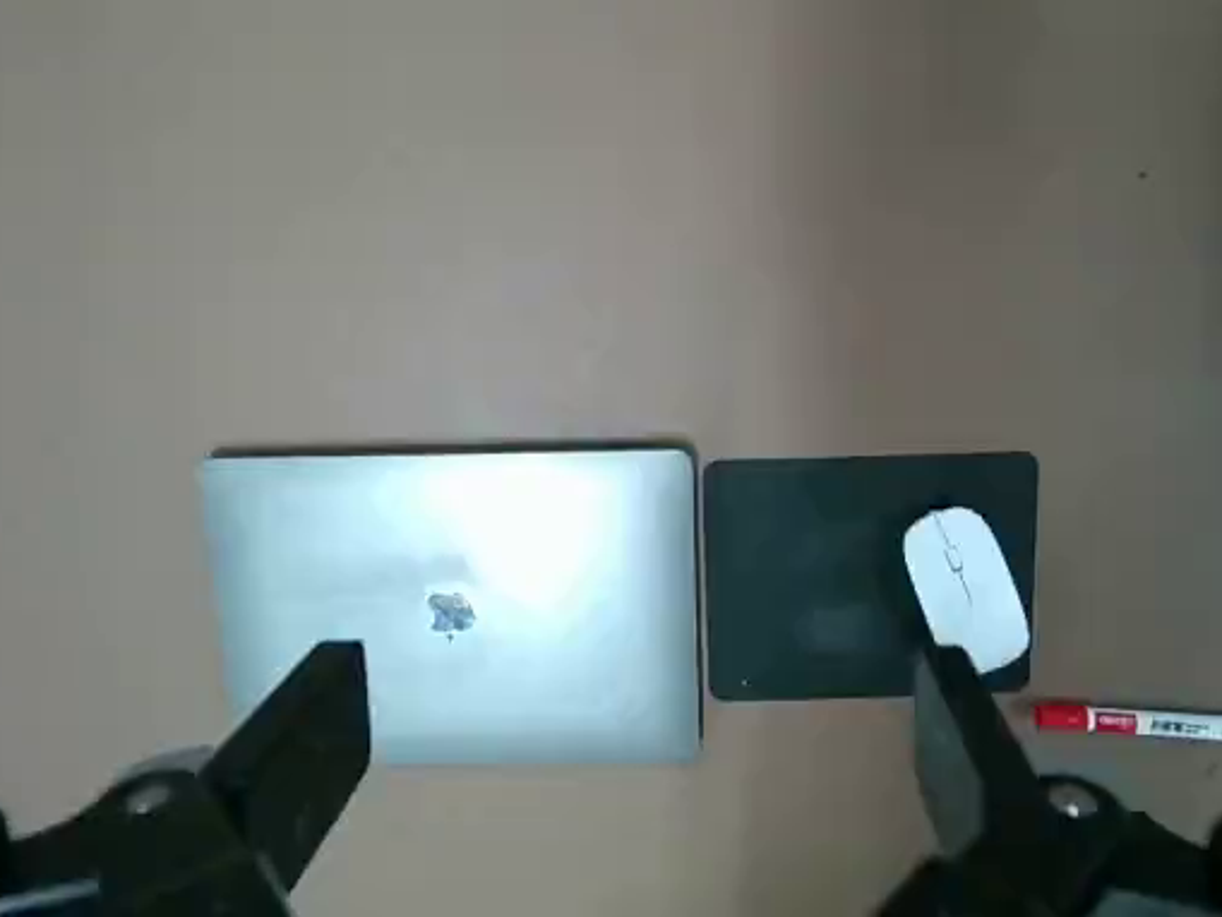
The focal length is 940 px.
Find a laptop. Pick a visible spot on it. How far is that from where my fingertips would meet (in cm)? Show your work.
Where the fingertips would meet: at (648, 656), depth ≈ 15.6 cm
Laptop: at (514, 591), depth ≈ 58.5 cm
Ahead = object depth - fingertip depth = 58.5 - 15.6 = 42.9 cm
Right of the fingertips ≈ -10.7 cm
Down from the fingertips ≈ 9.9 cm
Total distance = √(ahead² + right² + down²) = √(42.9² + (-10.7)² + 9.9²) = 45.3 cm
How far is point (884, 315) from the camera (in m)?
0.563
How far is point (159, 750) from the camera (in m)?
0.615
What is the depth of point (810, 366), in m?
0.569
